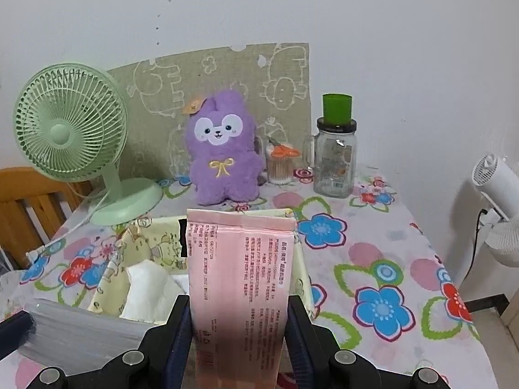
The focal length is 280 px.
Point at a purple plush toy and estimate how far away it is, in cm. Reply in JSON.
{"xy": [226, 166], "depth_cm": 49.5}
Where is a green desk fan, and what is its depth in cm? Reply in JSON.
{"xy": [70, 117], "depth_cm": 35.2}
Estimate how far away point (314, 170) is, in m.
0.50
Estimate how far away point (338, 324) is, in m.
0.29
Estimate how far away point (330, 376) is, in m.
0.07
